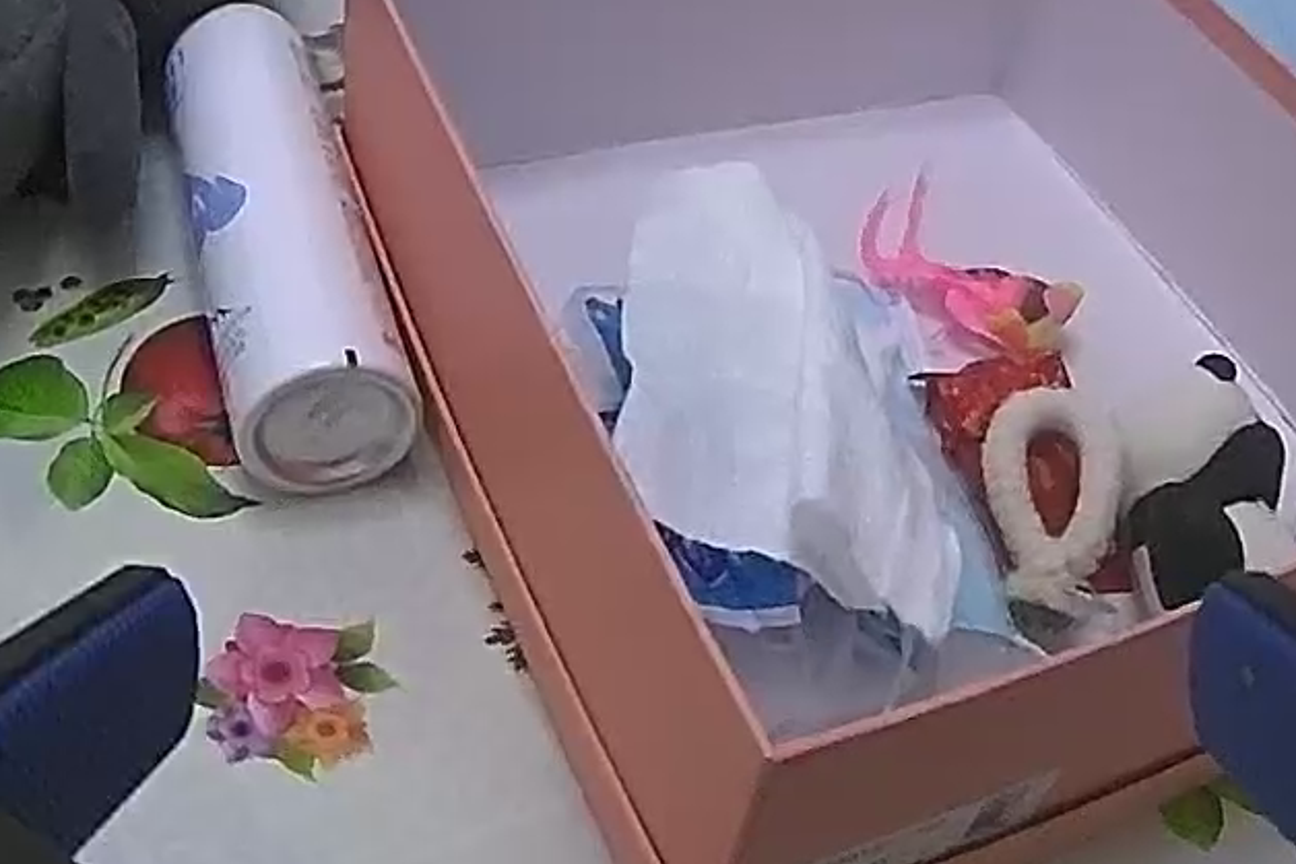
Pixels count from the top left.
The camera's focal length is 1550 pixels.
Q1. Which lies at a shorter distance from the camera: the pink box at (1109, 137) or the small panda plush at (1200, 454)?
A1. Looks like the small panda plush.

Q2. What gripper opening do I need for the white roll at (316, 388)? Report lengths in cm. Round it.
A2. It's about 6 centimeters across.

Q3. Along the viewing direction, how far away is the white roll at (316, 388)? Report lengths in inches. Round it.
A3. It's 18 inches away.

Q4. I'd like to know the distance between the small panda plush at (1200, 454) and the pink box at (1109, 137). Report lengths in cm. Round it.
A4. Roughly 20 centimeters in a straight line.

